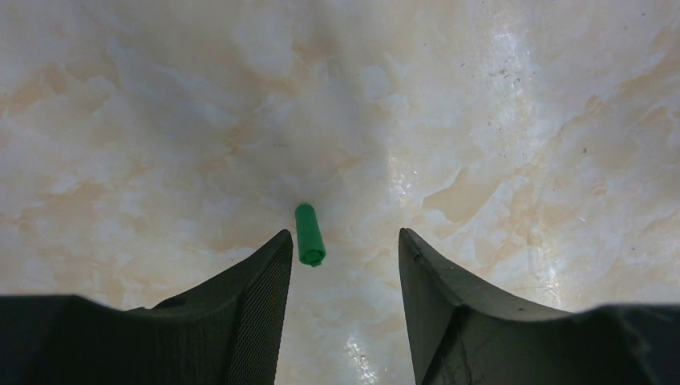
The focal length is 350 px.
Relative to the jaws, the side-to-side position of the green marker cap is 1.6cm left.
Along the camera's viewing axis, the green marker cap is 16.1cm out.
